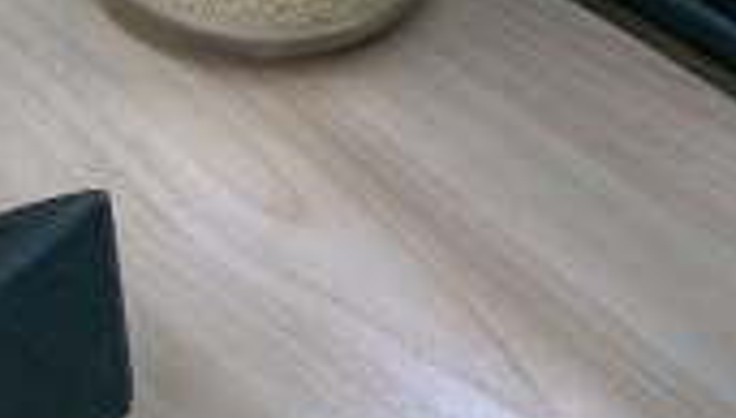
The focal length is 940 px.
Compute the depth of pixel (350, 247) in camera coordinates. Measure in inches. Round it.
Approximately 6 inches.
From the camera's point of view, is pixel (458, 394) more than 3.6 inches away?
Yes
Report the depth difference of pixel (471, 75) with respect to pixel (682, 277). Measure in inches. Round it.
1 inch farther.
